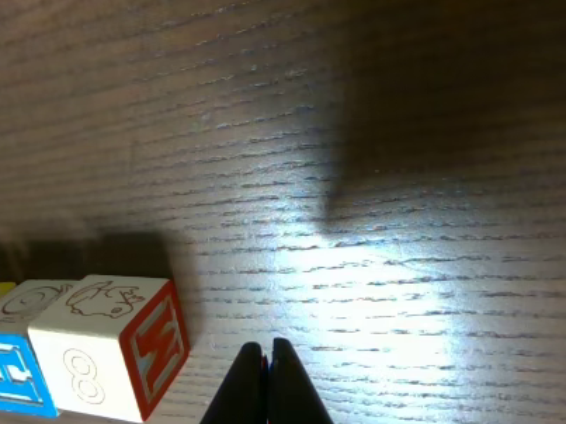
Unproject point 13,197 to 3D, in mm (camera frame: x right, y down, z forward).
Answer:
(-88, -5, 143)

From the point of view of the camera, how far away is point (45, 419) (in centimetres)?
18.5

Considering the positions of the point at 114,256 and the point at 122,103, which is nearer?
the point at 122,103

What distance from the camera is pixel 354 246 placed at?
0.387 ft

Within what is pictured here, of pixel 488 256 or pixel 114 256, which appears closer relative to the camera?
pixel 488 256

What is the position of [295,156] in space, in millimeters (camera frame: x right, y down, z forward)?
(3, -14, 113)

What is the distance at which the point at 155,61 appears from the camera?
0.371ft

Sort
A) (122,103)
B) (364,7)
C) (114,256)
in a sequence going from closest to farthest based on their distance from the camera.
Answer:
(364,7) < (122,103) < (114,256)

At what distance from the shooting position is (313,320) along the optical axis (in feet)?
0.426

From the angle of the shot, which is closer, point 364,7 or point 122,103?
point 364,7

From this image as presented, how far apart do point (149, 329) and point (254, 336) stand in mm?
32

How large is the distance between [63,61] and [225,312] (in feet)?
0.277

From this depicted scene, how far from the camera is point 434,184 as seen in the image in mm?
107

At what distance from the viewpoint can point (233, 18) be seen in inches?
4.11

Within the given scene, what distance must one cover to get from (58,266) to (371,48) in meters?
0.120

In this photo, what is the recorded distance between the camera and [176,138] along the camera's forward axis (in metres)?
0.120

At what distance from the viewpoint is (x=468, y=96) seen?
98mm

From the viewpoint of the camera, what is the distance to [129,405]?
0.388 ft

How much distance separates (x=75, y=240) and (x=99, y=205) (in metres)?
0.018

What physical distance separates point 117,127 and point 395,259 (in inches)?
3.23

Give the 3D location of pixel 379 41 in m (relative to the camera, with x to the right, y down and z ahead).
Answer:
(0.021, -0.037, 0.099)

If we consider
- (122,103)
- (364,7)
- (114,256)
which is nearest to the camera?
(364,7)
